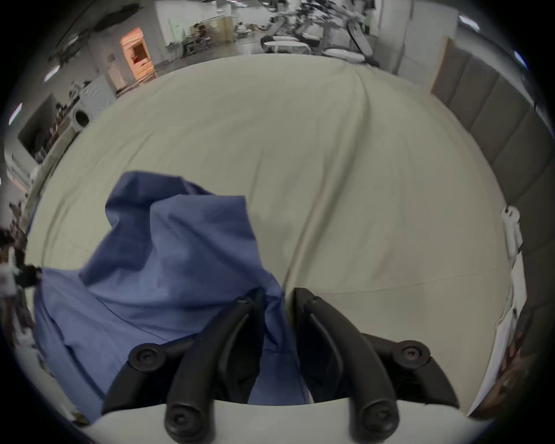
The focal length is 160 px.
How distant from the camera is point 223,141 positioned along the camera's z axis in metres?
0.16

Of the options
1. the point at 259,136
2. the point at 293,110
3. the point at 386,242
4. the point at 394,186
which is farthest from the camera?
the point at 293,110

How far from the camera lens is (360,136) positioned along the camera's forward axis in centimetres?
16.3

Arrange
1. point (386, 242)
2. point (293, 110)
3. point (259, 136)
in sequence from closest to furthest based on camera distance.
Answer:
point (386, 242)
point (259, 136)
point (293, 110)

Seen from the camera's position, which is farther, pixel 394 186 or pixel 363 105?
pixel 363 105

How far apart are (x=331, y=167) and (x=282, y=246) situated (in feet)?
0.28

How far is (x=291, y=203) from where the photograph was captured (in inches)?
4.92

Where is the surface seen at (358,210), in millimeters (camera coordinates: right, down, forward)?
(65, -9, 123)

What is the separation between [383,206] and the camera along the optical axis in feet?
0.41

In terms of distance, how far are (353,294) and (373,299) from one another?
0.65 inches

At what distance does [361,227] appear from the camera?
0.12 meters

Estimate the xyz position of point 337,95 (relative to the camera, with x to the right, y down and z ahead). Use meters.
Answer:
(0.101, -0.213, 0.212)

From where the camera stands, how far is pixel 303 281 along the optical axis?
10.4 cm

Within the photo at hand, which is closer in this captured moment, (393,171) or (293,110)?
(393,171)

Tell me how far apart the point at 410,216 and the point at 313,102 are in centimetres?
19.9

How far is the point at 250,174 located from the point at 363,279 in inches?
4.81

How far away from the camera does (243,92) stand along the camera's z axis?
0.703 feet

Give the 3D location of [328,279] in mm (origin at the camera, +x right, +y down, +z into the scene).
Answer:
(34, 38, 103)

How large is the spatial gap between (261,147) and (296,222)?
8.6 centimetres

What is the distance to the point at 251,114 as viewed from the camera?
0.591ft

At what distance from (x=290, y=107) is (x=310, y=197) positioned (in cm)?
14.7

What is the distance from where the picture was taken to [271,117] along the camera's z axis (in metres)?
0.18

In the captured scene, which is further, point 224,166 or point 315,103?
point 315,103
